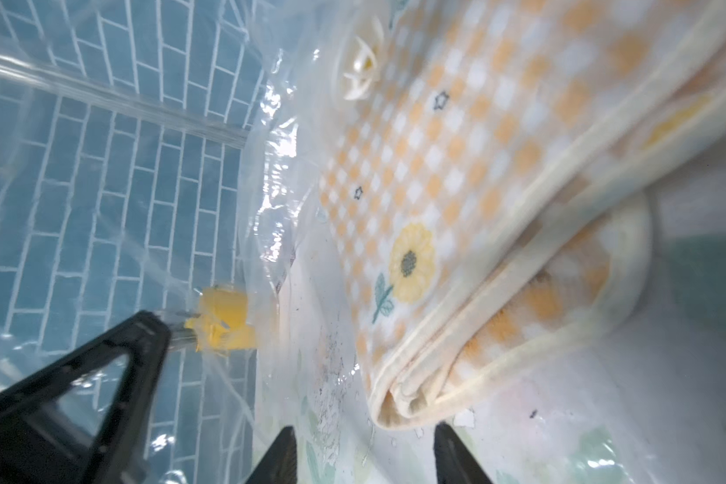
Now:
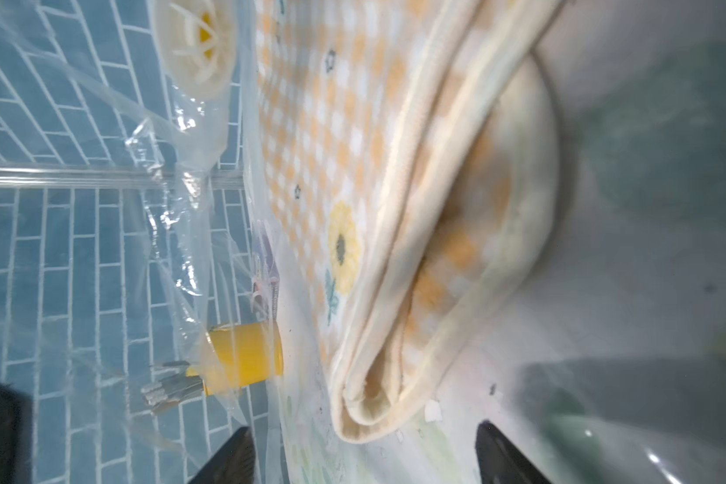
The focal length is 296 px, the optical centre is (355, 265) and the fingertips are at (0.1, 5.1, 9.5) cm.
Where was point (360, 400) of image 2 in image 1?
[413, 397]
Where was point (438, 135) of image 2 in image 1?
[551, 214]
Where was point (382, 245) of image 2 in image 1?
[473, 280]
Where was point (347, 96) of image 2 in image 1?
[453, 139]
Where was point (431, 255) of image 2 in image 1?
[513, 300]
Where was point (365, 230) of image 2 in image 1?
[448, 259]
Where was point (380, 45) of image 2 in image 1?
[509, 119]
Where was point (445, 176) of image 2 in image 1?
[550, 248]
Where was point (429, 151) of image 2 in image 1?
[540, 224]
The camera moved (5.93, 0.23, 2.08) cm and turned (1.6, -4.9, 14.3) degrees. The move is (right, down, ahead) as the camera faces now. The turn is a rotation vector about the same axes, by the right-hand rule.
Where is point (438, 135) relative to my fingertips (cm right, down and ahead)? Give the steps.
In image 1: (551, 214)
Lens distortion: small
Corrected for the turn = (551, 214) rotated by (-1.6, 4.9, -14.3) degrees = (569, 167)
Disparity in x = 569 - 438 = 131 px
Pixels from centre = 569 - 355 = 214 px
Depth = (focal length · move right - pixels from centre · move ahead) / disparity = (296 · 5.93 - 214 · 2.08) / 131 = (1755.28 - 445.12) / 131 = 1310.16 / 131 = 10.0 cm
Right of the camera ≈ 2.8 cm
Down from the camera ≈ -4.2 cm
From the fingertips = (right, down, depth) - fingertips = (2.8, -4.2, 10.0) - (0.1, 5.1, 9.5) = (2.7, -9.3, 0.5) cm
Is that point where the fingertips would close? no
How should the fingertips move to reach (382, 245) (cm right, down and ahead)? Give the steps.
In image 1: (473, 280)
Lens distortion: small
Corrected for the turn = (473, 280) rotated by (-1.6, 4.9, -14.3) degrees = (504, 255)
Disparity in x = 504 - 382 = 122 px
Pixels from centre = 504 - 355 = 149 px
Depth = (focal length · move right - pixels from centre · move ahead) / disparity = (296 · 5.93 - 149 · 2.08) / 122 = (1755.28 - 309.92) / 122 = 1445.36 / 122 = 11.8 cm
Right of the camera = (x - centre x) · depth / focal length = (382 - 355) · 11.8 / 296 = 1.1 cm
Down from the camera = (y - centre y) · depth / focal length = (245 - 265) · 11.8 / 296 = -0.8 cm
From the fingertips = (right, down, depth) - fingertips = (1.1, -0.8, 11.8) - (0.1, 5.1, 9.5) = (1.0, -5.9, 2.3) cm
Is that point where the fingertips would close? no
